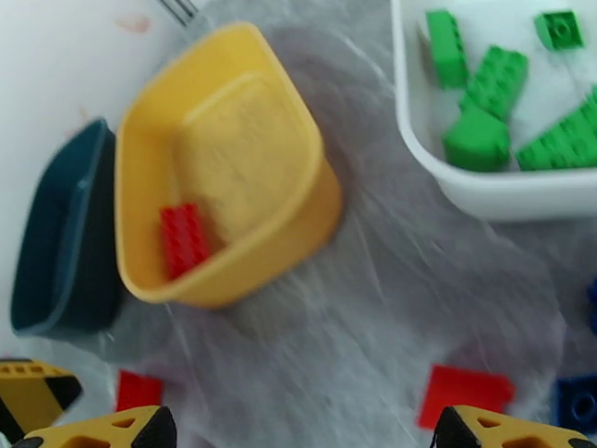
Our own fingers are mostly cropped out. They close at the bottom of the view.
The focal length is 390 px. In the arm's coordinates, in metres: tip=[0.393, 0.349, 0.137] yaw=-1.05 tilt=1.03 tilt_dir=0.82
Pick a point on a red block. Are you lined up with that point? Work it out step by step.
Red block: pixel (452, 386)
Going straight down, the gripper lands at: (407, 421)
Error right in the picture ≈ 0.029 m
Error up in the picture ≈ 0.014 m
Picture right, in the arm's axes = (cos(yaw), sin(yaw)) = (cos(-1.05), sin(-1.05)) = (0.498, -0.867)
Picture up, in the arm's axes = (-sin(yaw), cos(yaw)) = (0.867, 0.498)
Move = error right * picture right + error up * picture up = 0.029 * (0.498, -0.867) + 0.014 * (0.867, 0.498) = (0.027, -0.018) m
Target = tip + move = (0.393, 0.349) + (0.027, -0.018) = (0.420, 0.331) m
Distance to move = sqrt(0.027^2 + (-0.018)^2) = 0.032 m
Lined up (within 0.02 m)? 0.032 >= 0.02, so no
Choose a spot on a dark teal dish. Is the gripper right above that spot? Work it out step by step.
Dark teal dish: pixel (52, 279)
Going straight down, the gripper lands at: (407, 421)
Error right in the picture ≈ -0.395 m
Error up in the picture ≈ 0.142 m
Picture right, in the arm's axes = (cos(yaw), sin(yaw)) = (cos(-1.05), sin(-1.05)) = (0.498, -0.867)
Picture up, in the arm's axes = (-sin(yaw), cos(yaw)) = (0.867, 0.498)
Move = error right * picture right + error up * picture up = -0.395 * (0.498, -0.867) + 0.142 * (0.867, 0.498) = (-0.074, 0.413) m
Target = tip + move = (0.393, 0.349) + (-0.074, 0.413) = (0.319, 0.762) m
Distance to move = sqrt((-0.074)^2 + 0.413^2) = 0.420 m
Lined up (within 0.02 m)? 0.420 >= 0.02, so no
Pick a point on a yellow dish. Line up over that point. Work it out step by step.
Yellow dish: pixel (221, 135)
Going straight down, the gripper lands at: (407, 421)
Error right in the picture ≈ -0.141 m
Error up in the picture ≈ 0.248 m
Picture right, in the arm's axes = (cos(yaw), sin(yaw)) = (cos(-1.05), sin(-1.05)) = (0.498, -0.867)
Picture up, in the arm's axes = (-sin(yaw), cos(yaw)) = (0.867, 0.498)
Move = error right * picture right + error up * picture up = -0.141 * (0.498, -0.867) + 0.248 * (0.867, 0.498) = (0.145, 0.246) m
Target = tip + move = (0.393, 0.349) + (0.145, 0.246) = (0.538, 0.595) m
Distance to move = sqrt(0.145^2 + 0.246^2) = 0.286 m
Lined up before moving (within 0.02 m)? 0.286 >= 0.02, so no
